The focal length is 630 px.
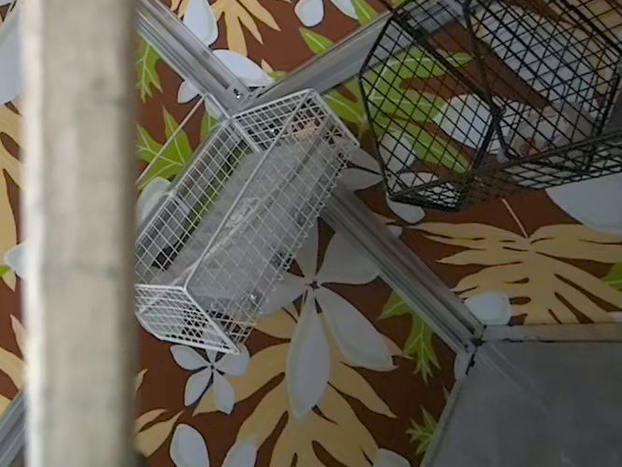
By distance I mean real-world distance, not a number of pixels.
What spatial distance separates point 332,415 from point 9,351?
41.0 centimetres

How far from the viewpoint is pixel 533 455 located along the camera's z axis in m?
0.78

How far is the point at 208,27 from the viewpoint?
0.76m

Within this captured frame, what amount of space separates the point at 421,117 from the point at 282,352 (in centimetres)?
30.7

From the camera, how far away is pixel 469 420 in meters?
0.86

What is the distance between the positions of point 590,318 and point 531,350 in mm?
69

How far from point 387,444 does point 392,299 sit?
16.7cm

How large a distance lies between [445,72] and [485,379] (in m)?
0.37

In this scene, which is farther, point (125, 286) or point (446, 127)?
point (446, 127)

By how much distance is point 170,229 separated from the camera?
2.382 feet

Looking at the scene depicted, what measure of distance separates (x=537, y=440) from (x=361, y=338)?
0.675ft

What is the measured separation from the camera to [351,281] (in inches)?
35.96

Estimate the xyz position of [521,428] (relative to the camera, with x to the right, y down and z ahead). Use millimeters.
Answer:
(197, 181, 810)

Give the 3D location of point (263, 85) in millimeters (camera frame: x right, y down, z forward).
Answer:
(-60, -173, 803)

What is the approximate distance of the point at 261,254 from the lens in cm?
63.8

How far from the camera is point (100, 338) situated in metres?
0.05

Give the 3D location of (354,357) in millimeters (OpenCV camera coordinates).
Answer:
(40, 141, 895)

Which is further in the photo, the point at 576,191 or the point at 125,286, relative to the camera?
the point at 576,191

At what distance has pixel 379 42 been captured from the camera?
0.64 metres

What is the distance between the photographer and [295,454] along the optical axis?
81.9cm
